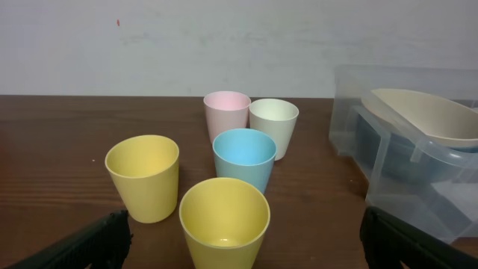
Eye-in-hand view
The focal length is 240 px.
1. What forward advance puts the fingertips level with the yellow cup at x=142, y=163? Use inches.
approximately 7.0 inches
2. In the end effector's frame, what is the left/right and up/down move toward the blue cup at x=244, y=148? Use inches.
right by 0.2 inches and down by 3.4 inches
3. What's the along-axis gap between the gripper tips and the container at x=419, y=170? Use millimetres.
approximately 122 millimetres
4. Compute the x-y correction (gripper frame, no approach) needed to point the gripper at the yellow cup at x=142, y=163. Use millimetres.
left by 120 millimetres and down by 88 millimetres
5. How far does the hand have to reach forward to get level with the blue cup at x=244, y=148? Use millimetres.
approximately 211 millimetres
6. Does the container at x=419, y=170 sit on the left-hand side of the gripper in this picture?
no
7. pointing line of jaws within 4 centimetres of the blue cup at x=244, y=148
no
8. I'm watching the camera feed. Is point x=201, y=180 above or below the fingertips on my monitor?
above
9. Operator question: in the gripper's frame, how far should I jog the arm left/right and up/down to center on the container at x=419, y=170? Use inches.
right by 6.8 inches and down by 2.4 inches
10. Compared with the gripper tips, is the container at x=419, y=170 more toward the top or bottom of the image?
top
